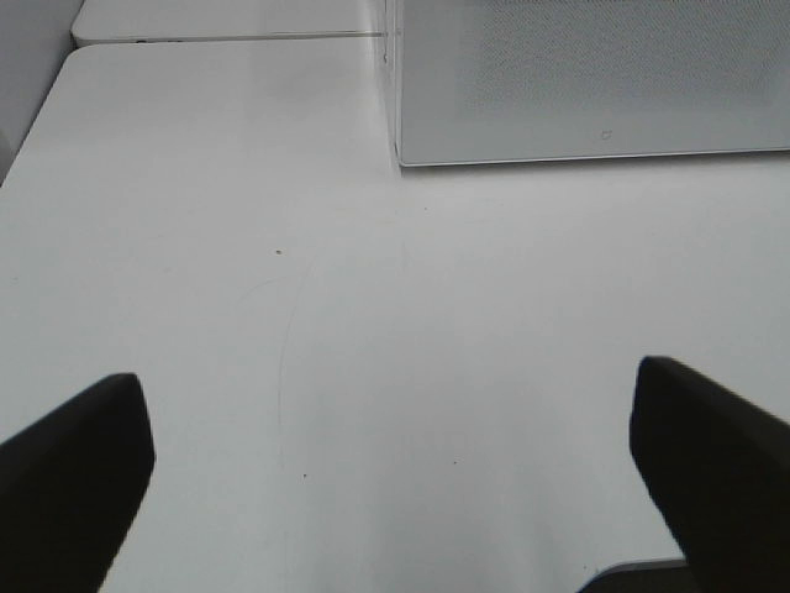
### The distance from the gripper fingertips to the microwave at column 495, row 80 is what? No need to be exact. Tell me briefly.
16 in in a straight line.

